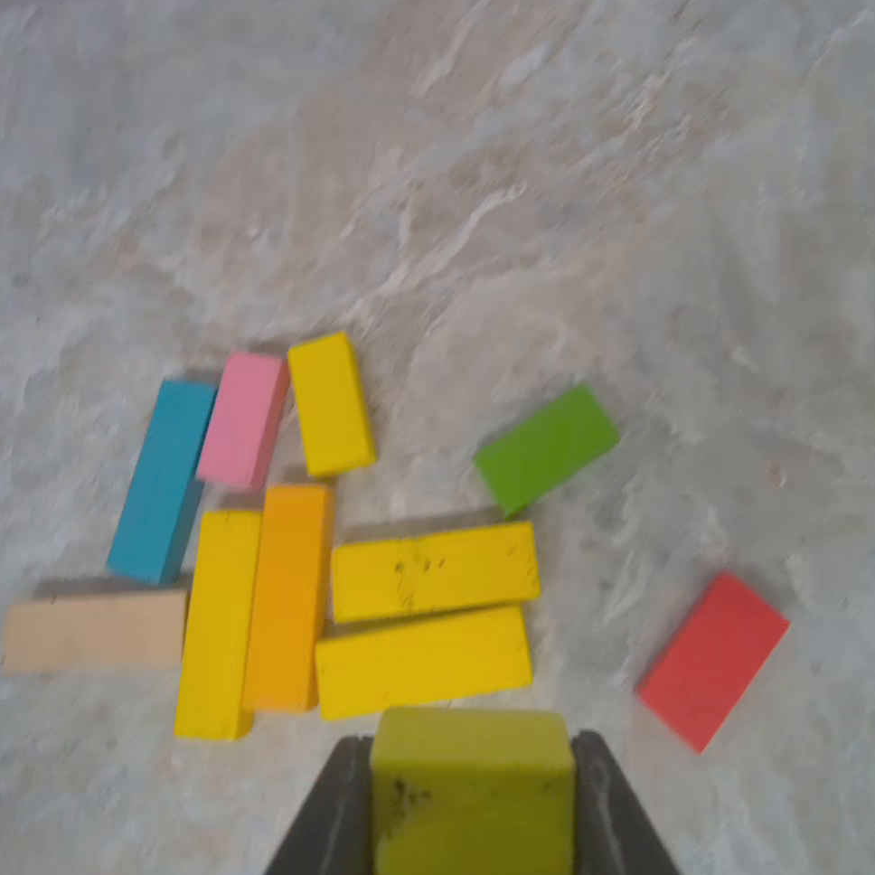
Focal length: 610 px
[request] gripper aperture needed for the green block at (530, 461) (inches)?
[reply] about 1.2 inches
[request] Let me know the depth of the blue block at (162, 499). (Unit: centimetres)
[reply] about 29.4 centimetres
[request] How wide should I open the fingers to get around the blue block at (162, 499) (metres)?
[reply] about 0.034 metres
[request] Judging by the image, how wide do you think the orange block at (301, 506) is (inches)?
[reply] about 1.3 inches
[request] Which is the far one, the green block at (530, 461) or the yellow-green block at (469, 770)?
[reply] the green block
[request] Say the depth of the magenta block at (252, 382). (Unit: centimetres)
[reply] about 30.2 centimetres
